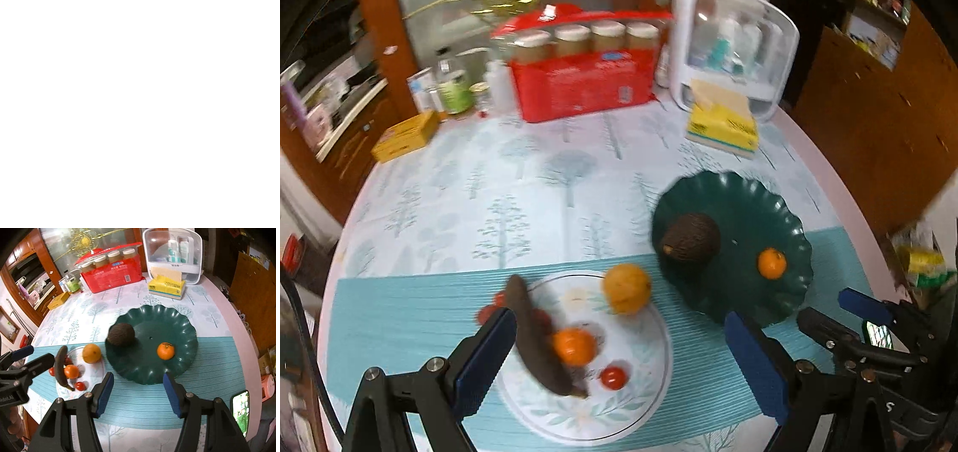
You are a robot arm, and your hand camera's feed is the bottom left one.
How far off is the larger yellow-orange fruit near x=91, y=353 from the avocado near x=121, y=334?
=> 9.0 centimetres.
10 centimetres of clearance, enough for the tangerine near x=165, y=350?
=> Yep.
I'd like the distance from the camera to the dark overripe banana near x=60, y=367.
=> 22.9 centimetres.
